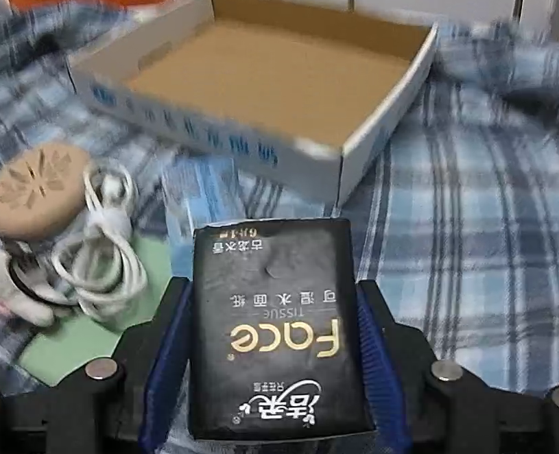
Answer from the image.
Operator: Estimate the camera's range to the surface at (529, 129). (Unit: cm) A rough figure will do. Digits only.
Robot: 27
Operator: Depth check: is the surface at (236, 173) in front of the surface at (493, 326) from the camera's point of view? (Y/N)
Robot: N.
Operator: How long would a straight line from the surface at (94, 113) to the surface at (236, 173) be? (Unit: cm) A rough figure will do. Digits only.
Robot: 15
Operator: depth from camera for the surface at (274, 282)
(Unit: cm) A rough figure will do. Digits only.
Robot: 12
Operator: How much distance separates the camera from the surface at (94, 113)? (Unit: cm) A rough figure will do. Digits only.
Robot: 31
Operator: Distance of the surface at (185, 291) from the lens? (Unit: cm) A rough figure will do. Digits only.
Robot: 11
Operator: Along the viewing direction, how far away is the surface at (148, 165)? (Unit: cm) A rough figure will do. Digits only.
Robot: 26
